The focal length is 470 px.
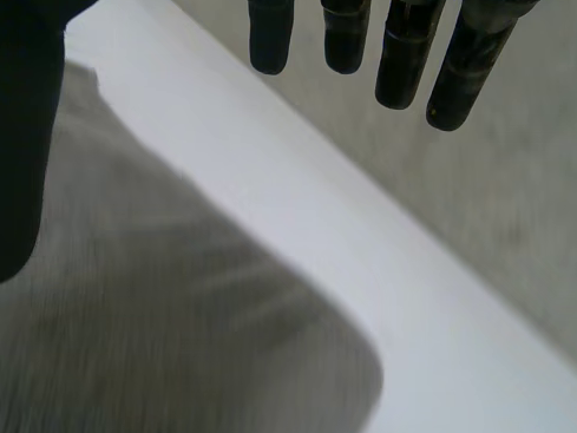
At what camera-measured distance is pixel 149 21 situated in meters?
0.69

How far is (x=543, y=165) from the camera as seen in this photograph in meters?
0.61

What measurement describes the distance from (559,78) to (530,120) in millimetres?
57

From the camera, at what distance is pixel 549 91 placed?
60.3 centimetres

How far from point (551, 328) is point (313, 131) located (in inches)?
17.06

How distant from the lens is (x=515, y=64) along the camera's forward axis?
2.037ft

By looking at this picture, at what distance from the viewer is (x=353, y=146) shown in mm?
733

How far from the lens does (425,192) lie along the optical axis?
0.68 metres

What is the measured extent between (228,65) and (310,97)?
0.15m

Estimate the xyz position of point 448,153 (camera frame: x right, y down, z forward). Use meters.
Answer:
(0.221, -0.086, 0.664)

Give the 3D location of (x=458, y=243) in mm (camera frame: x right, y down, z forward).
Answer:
(234, 38, 660)

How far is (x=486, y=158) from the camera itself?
640 mm

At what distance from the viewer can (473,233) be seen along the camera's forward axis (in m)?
0.65

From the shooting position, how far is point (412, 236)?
2.220ft

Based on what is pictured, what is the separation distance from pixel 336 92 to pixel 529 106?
26.9 centimetres

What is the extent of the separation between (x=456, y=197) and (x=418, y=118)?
0.12 m

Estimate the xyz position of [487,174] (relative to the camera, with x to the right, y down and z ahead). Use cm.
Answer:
(26.4, -5.6, 64.0)

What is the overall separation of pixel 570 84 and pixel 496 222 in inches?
7.32
